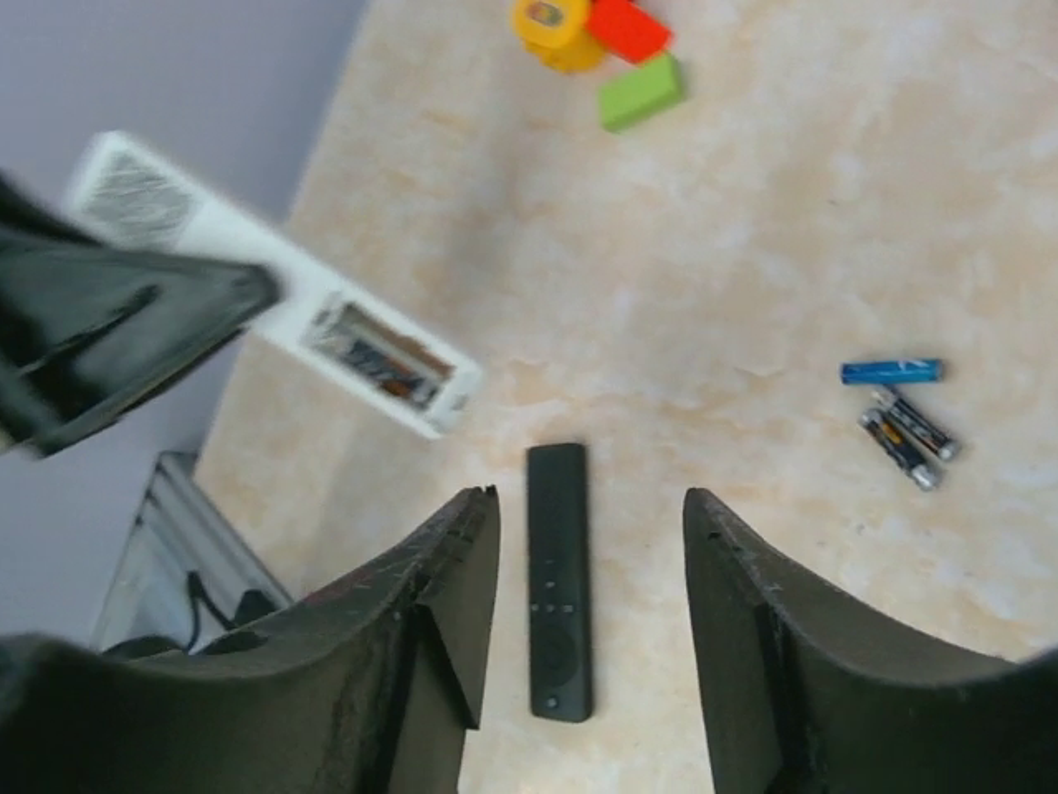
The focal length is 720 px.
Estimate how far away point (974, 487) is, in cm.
29.8
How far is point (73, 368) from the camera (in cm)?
23.3
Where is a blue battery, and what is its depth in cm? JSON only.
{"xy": [913, 371], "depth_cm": 30.9}
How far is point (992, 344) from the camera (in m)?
0.301
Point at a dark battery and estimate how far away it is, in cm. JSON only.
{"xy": [900, 447], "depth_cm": 30.9}
